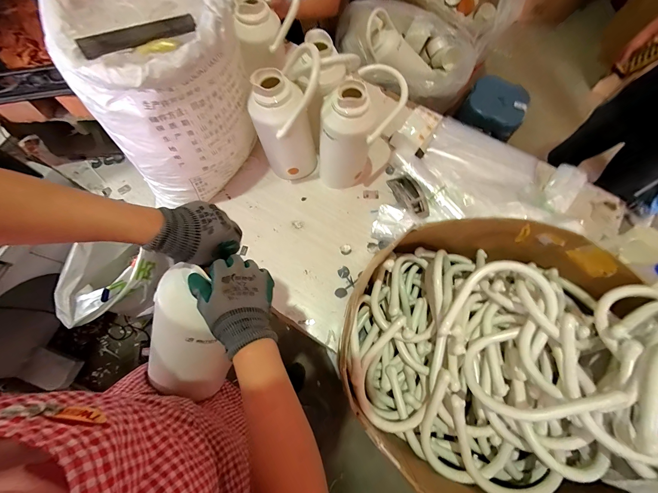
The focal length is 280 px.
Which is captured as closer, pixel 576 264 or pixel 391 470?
pixel 576 264

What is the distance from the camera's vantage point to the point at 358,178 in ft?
3.38

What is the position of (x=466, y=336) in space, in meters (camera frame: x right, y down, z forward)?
(0.318, 0.207, 0.657)

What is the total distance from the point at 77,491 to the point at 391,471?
1.54 m

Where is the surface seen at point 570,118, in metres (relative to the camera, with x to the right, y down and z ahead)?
(1.763, -0.936, 2.077)

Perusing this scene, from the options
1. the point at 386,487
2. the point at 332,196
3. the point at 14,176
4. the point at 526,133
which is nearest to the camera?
the point at 14,176

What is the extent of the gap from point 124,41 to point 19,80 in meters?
0.50

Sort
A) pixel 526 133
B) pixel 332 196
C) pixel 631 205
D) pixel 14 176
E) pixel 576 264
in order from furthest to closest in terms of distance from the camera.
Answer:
pixel 526 133
pixel 631 205
pixel 332 196
pixel 576 264
pixel 14 176

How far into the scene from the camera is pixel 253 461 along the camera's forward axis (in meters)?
0.32

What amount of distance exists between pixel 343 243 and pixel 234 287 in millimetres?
601

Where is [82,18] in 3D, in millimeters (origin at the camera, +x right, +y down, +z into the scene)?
(-533, -494, 617)

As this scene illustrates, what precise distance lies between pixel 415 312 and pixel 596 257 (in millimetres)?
411

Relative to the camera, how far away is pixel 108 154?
3.488 ft

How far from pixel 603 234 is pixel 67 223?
1.45 meters

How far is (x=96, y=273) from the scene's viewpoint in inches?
49.26

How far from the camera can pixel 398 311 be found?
68.8cm

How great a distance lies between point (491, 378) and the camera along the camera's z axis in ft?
1.99

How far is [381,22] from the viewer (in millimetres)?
1446

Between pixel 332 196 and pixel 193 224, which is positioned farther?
pixel 332 196

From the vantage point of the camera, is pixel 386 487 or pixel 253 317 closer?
pixel 253 317

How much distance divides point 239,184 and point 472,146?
0.90 m

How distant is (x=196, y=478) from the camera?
0.875 ft

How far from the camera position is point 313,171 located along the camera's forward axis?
1.04 metres
